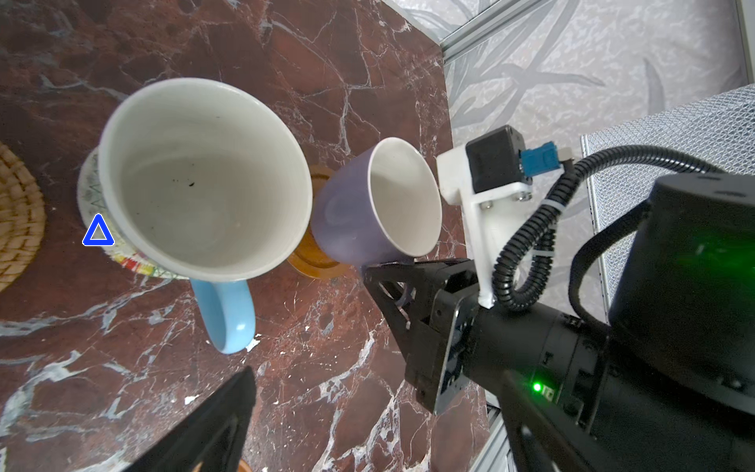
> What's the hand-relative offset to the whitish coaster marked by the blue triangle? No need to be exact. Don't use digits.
Left by seventeen centimetres, up by two centimetres, forward by nine centimetres
